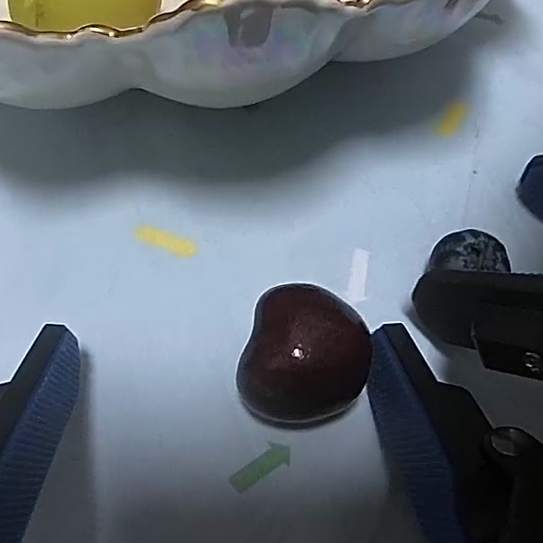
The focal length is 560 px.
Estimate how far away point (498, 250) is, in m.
0.121
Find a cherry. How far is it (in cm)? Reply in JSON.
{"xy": [301, 364], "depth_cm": 10.3}
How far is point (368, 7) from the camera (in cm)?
10.5
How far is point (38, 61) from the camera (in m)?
0.110
